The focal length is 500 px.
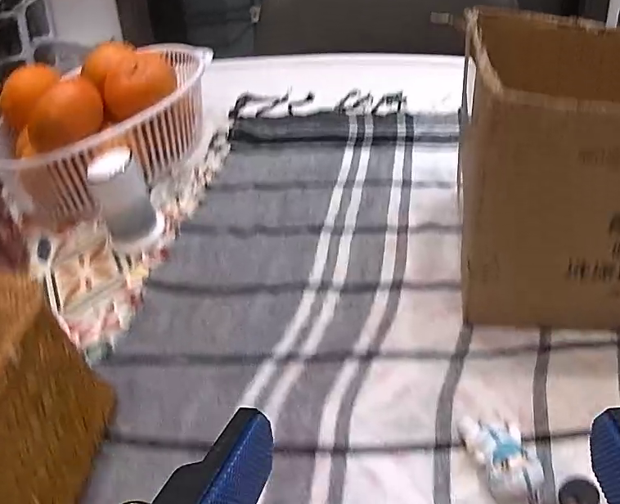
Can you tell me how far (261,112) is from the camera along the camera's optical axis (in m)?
0.54

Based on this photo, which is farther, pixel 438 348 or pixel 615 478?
pixel 438 348

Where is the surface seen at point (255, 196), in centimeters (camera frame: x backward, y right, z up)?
(-41.9, -4.6, 4.6)

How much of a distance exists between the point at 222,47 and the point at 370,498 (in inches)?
67.58

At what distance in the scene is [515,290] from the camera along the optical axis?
25.9 cm

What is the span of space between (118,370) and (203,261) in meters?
0.10

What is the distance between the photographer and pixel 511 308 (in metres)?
0.27

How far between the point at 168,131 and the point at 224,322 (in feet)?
0.70

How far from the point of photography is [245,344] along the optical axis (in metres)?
0.30

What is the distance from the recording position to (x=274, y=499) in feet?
0.75

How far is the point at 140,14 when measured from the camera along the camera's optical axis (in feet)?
5.14

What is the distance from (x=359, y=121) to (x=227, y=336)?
0.28m

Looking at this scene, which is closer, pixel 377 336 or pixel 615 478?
pixel 615 478

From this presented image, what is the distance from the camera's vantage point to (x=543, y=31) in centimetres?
28.6

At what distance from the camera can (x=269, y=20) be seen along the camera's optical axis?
679mm

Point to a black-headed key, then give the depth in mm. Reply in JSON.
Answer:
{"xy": [578, 494], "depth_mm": 196}

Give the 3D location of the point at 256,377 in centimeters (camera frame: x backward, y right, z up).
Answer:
(-28.5, -3.3, -7.1)

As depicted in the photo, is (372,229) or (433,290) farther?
(372,229)

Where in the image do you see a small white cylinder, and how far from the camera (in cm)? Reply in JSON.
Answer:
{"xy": [123, 202], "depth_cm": 36.5}
